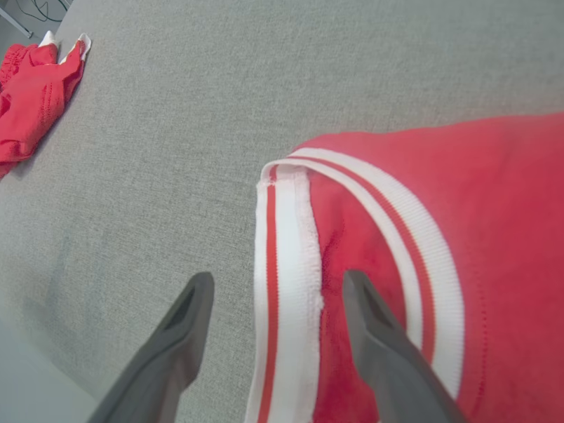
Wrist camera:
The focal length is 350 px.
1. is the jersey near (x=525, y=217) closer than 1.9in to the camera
No.
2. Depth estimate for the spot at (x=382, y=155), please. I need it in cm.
12.0cm.
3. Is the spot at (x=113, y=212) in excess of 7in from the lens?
Yes.
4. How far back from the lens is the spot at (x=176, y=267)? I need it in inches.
7.8in.
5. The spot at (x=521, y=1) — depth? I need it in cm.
14.1cm.
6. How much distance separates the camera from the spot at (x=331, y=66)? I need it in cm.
17.7cm.
